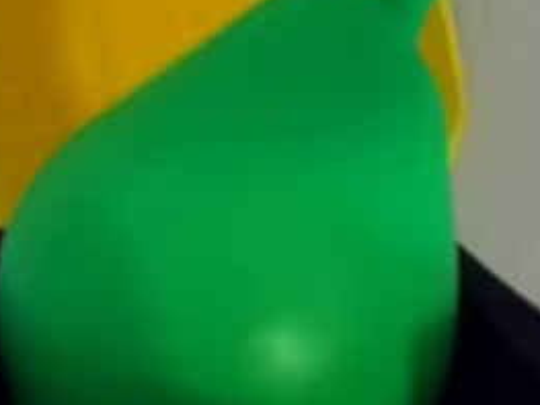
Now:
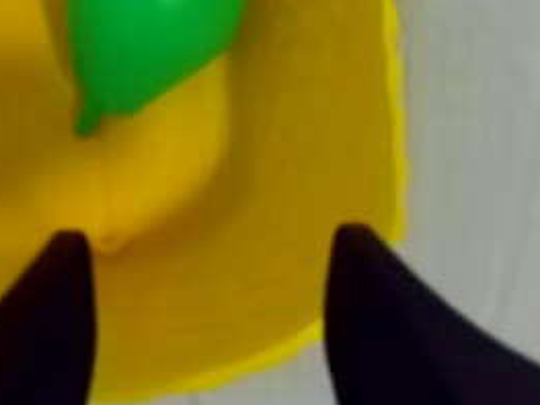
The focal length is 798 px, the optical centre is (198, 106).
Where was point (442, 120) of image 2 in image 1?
[493, 53]
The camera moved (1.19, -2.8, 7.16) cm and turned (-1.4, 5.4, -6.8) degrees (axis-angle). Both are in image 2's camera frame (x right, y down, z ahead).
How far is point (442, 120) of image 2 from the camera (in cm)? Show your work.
Same point in image 1: (493, 53)
Lens distortion: too large to triangulate
Estimated depth ≈ 34.8 cm
